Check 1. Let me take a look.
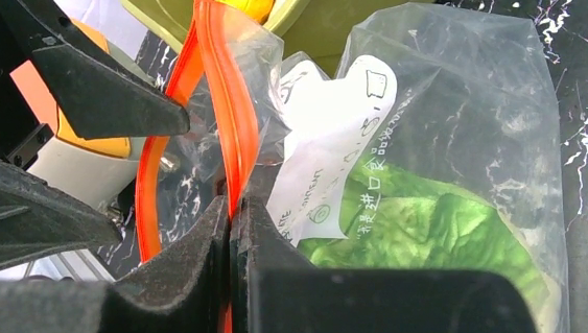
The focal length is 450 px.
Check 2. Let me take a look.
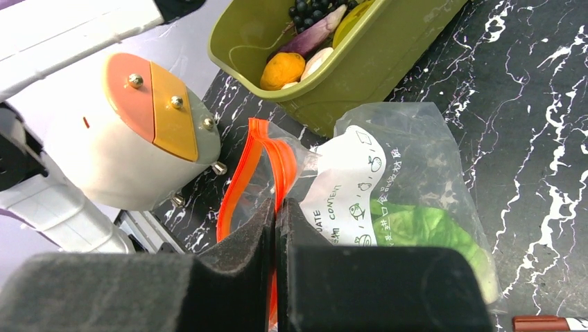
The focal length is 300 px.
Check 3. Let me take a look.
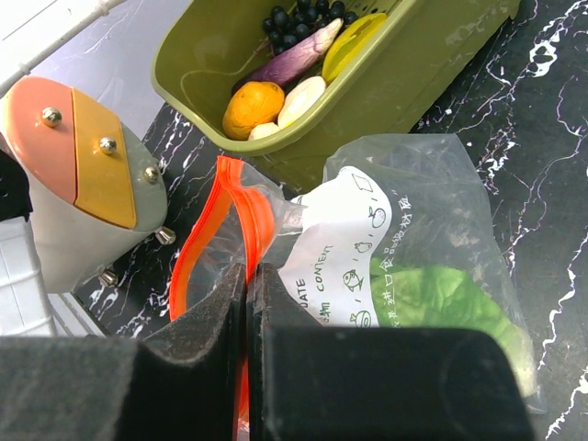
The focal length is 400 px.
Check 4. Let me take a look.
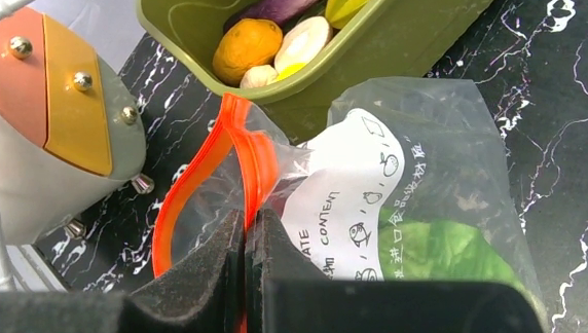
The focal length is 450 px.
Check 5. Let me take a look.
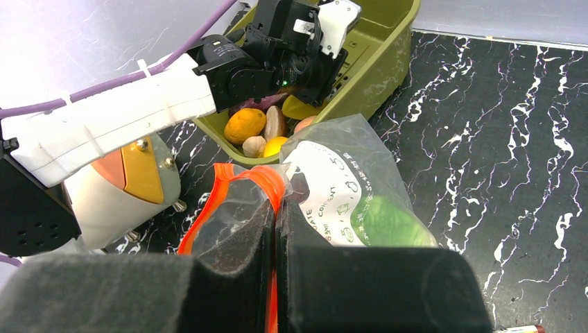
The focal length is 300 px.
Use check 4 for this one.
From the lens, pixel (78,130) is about 46.5 cm away.
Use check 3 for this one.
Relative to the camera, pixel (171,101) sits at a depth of 40.8 cm.
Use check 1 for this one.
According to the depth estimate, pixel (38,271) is 72.4 cm from the camera.
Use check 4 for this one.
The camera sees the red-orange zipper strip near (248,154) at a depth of 13.4 cm.
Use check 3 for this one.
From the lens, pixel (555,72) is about 40.1 cm away.
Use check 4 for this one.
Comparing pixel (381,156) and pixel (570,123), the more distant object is pixel (570,123).
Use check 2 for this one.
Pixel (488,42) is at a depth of 40.1 cm.
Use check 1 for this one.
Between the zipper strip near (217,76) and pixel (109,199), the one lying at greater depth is pixel (109,199).
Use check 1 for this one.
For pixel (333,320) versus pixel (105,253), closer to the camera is pixel (333,320).
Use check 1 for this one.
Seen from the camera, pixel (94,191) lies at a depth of 50.0 cm.
